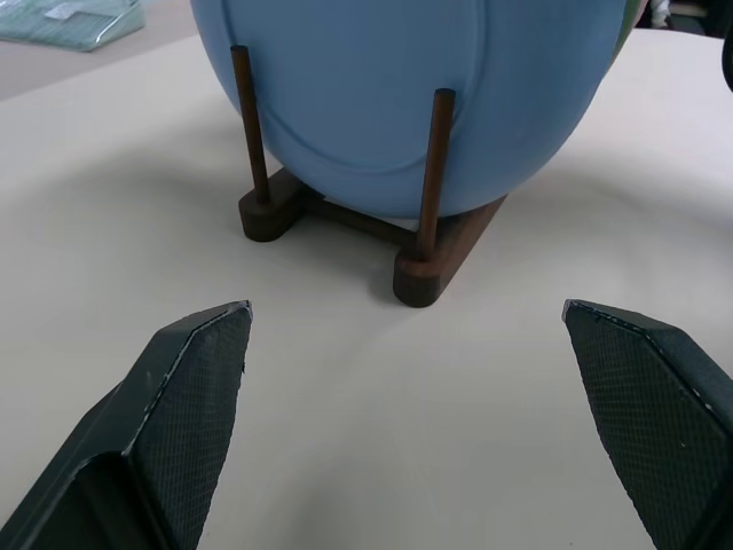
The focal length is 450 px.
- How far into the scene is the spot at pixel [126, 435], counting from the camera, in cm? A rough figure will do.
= 6
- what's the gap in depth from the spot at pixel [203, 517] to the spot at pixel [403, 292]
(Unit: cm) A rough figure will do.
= 14
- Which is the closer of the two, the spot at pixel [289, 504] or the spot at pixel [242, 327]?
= spot at pixel [242, 327]
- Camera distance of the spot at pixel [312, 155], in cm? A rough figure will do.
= 21
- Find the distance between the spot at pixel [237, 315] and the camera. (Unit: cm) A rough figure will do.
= 9
